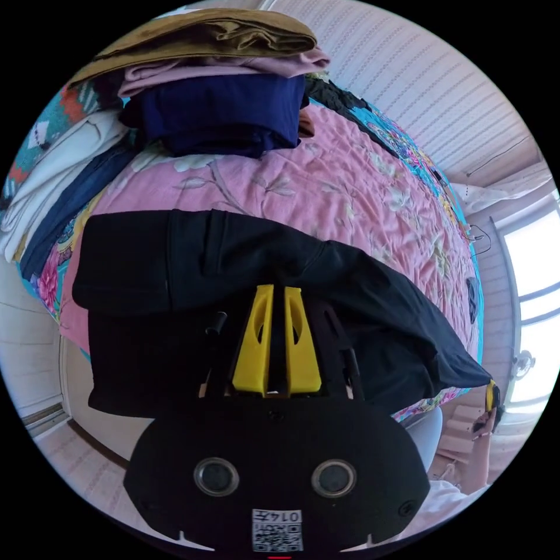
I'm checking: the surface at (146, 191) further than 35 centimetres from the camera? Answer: no
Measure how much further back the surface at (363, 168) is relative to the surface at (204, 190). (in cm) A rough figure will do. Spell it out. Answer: thirteen centimetres
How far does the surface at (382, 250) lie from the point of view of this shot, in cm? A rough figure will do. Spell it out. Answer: twenty-five centimetres
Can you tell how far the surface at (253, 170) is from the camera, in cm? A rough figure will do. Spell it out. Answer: twenty centimetres
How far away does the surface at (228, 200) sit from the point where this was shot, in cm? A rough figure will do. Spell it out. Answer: eighteen centimetres
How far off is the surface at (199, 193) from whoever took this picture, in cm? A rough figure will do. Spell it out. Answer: seventeen centimetres
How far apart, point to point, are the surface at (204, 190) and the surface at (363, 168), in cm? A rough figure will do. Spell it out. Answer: thirty-four centimetres
